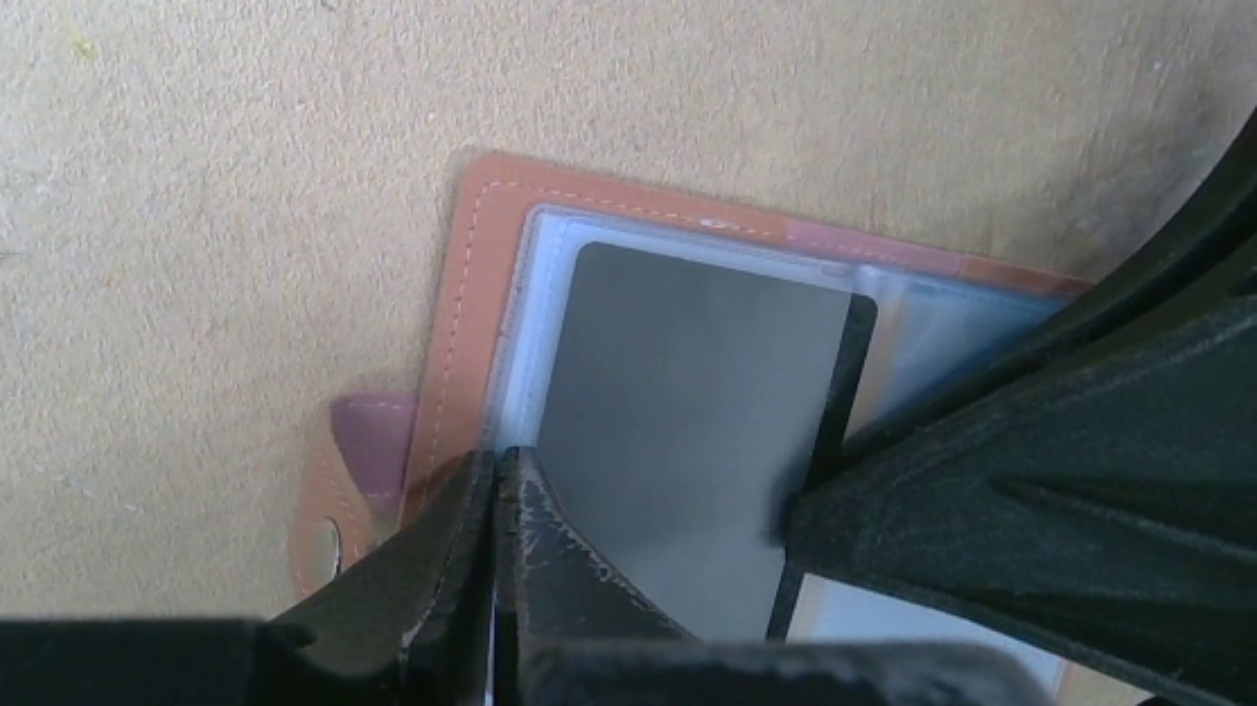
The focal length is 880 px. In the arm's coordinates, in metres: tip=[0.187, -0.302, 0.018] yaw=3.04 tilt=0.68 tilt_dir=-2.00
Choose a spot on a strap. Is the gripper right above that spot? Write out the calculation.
Strap: pixel (357, 472)
Spot straight below the gripper: (488, 451)
Error right in the picture ≈ -0.023 m
Error up in the picture ≈ -0.001 m
Picture right, in the arm's axes = (cos(yaw), sin(yaw)) = (cos(3.04), sin(3.04)) = (-0.995, 0.101)
Picture up, in the arm's axes = (-sin(yaw), cos(yaw)) = (-0.101, -0.995)
Move = error right × picture right + error up × picture up = -0.023 × (-0.995, 0.101) + (-0.001) × (-0.101, -0.995) = (0.023, -0.001) m
Goal = tip + move = (0.187, -0.302) + (0.023, -0.001) = (0.210, -0.303) m
Length of the move = √(0.023² + (-0.001)²) = 0.023 m
Lined up (within 0.02 m)? 0.023 ≥ 0.02, so no
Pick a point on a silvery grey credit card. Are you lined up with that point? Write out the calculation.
Silvery grey credit card: pixel (682, 425)
Spot straight below the gripper: (488, 451)
Error right in the picture ≈ 0.034 m
Error up in the picture ≈ 0.003 m
Picture right, in the arm's axes = (cos(yaw), sin(yaw)) = (cos(3.04), sin(3.04)) = (-0.995, 0.101)
Picture up, in the arm's axes = (-sin(yaw), cos(yaw)) = (-0.101, -0.995)
Move = error right × picture right + error up × picture up = 0.034 × (-0.995, 0.101) + 0.003 × (-0.101, -0.995) = (-0.034, 0.000) m
Goal = tip + move = (0.187, -0.302) + (-0.034, 0.000) = (0.153, -0.302) m
Length of the move = √((-0.034)² + 0.000²) = 0.034 m
Lined up (within 0.02 m)? 0.034 ≥ 0.02, so no
